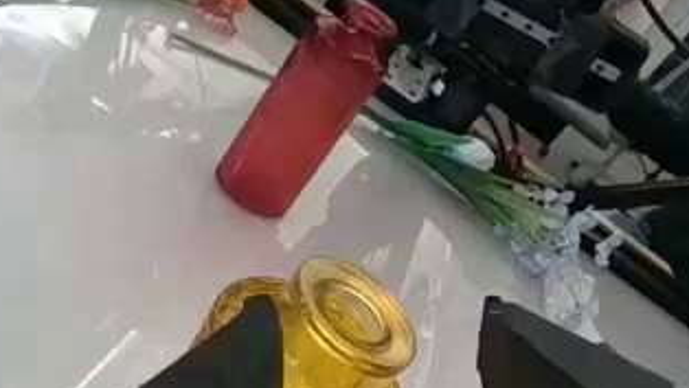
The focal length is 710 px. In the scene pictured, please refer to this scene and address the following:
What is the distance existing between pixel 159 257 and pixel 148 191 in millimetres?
50

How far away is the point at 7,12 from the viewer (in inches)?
17.20

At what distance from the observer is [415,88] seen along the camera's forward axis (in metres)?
0.745

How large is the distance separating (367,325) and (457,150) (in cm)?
46.7

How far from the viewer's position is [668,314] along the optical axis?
2.432 feet

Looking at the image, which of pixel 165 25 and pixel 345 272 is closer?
pixel 345 272

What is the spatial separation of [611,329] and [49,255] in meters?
0.483

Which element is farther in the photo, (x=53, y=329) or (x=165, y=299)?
(x=165, y=299)

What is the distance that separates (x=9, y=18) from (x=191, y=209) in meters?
0.174

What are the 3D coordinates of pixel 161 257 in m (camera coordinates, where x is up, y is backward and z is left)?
(-0.031, -0.347, 0.091)

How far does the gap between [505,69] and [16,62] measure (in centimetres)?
46.8

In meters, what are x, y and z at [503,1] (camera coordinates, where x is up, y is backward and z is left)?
(0.157, -0.586, -0.129)

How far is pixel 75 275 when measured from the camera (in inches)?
12.05

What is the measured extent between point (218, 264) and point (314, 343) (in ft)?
0.579

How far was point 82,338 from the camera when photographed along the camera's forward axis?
28.2 cm

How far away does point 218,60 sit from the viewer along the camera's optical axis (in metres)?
0.566

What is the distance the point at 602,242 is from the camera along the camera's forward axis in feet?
2.390

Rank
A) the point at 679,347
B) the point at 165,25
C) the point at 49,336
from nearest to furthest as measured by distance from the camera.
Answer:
the point at 49,336, the point at 165,25, the point at 679,347

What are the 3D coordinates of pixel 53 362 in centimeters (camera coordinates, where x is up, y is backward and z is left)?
(-6.4, -26.5, 11.1)

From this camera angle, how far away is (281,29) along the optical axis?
2.335 feet

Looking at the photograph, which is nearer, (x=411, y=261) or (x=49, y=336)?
(x=49, y=336)

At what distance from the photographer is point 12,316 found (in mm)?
270

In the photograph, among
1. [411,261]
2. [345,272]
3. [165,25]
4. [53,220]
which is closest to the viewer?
[345,272]
